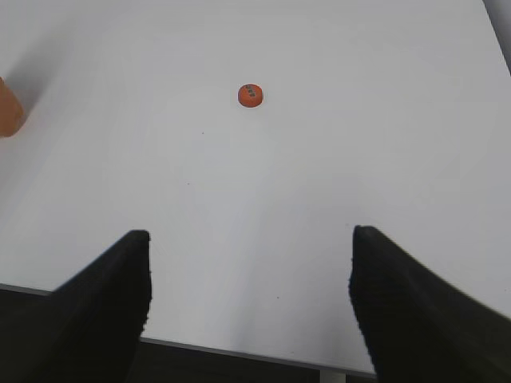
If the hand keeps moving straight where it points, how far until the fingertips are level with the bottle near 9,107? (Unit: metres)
0.328 metres

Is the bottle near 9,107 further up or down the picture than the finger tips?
up

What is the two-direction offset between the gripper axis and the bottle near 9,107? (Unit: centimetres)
25.8 centimetres left, then 3.5 centimetres down

